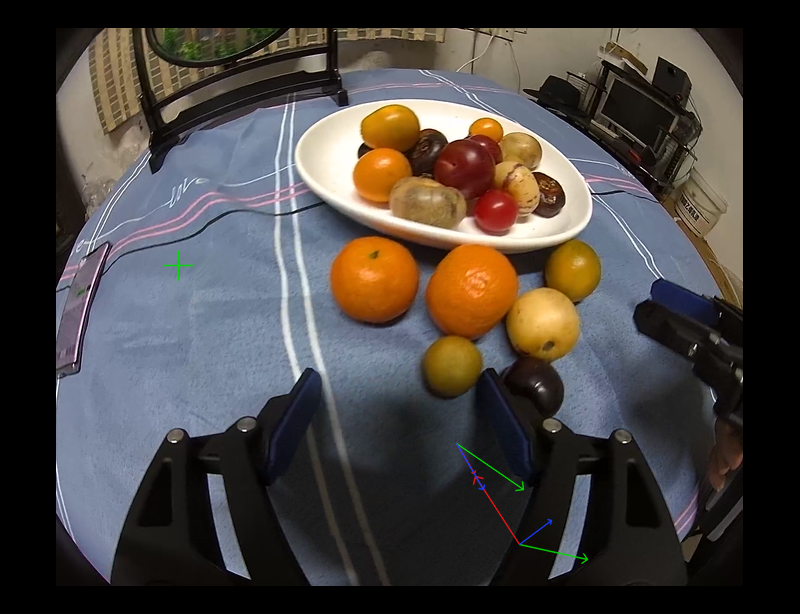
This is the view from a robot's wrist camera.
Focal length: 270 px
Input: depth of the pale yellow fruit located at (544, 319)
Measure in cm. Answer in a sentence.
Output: The depth is 10.9 cm.
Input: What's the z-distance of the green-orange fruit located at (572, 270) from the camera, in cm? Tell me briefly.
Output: 13.0 cm from the camera.
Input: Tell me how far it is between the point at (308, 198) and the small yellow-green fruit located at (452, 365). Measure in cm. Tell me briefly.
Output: ~16.3 cm
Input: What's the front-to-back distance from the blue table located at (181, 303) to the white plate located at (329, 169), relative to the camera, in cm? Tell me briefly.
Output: by 5.9 cm
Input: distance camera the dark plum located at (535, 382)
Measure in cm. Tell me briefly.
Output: Around 10.2 cm.
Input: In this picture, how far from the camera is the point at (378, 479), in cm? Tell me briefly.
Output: Roughly 9.8 cm.
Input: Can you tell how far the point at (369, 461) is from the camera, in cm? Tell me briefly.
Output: About 10.2 cm from the camera.
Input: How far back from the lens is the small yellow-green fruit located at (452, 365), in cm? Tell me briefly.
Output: Approximately 10.7 cm.
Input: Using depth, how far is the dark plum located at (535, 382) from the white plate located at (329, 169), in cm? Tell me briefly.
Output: Approximately 20.6 cm.
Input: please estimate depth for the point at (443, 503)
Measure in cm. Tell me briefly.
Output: About 9.2 cm.
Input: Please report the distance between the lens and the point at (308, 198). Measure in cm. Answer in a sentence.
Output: I'd say 18.7 cm.
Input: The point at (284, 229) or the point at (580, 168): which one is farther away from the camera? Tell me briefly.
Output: The point at (580, 168).
